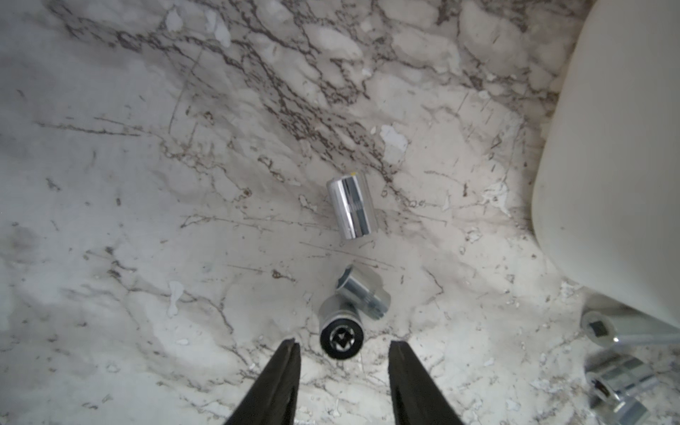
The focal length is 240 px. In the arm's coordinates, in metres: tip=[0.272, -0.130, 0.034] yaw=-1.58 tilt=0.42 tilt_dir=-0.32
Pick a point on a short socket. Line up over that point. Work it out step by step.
Short socket: at (341, 331)
Where the gripper would land: (341, 341)
Error right in the image: about 0.000 m
Error up in the image: about 0.004 m
Image right, in the arm's axes = (cos(yaw), sin(yaw)) = (cos(-1.58), sin(-1.58)) = (-0.009, -1.000)
Image up, in the arm's axes = (-sin(yaw), cos(yaw)) = (1.000, -0.009)
Move = error right * image right + error up * image up = 0.000 * (-0.009, -1.000) + 0.004 * (1.000, -0.009) = (0.004, 0.000) m
Target = tip + move = (0.272, -0.130) + (0.004, 0.000) = (0.276, -0.130) m
Length of the move = sqrt(0.004^2 + 0.000^2) = 0.004 m
Lined up before the move (within 0.02 m)? 0.004 < 0.02, so yes
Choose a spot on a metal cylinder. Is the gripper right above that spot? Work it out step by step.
Metal cylinder: at (360, 282)
Where the gripper would land: (341, 341)
Error right in the image: about 0.010 m
Error up in the image: about 0.021 m
Image right, in the arm's axes = (cos(yaw), sin(yaw)) = (cos(-1.58), sin(-1.58)) = (-0.009, -1.000)
Image up, in the arm's axes = (-sin(yaw), cos(yaw)) = (1.000, -0.009)
Move = error right * image right + error up * image up = 0.010 * (-0.009, -1.000) + 0.021 * (1.000, -0.009) = (0.021, -0.010) m
Target = tip + move = (0.272, -0.130) + (0.021, -0.010) = (0.293, -0.140) m
Length of the move = sqrt(0.021^2 + (-0.010)^2) = 0.023 m
Lined up (within 0.02 m)? 0.023 >= 0.02, so no
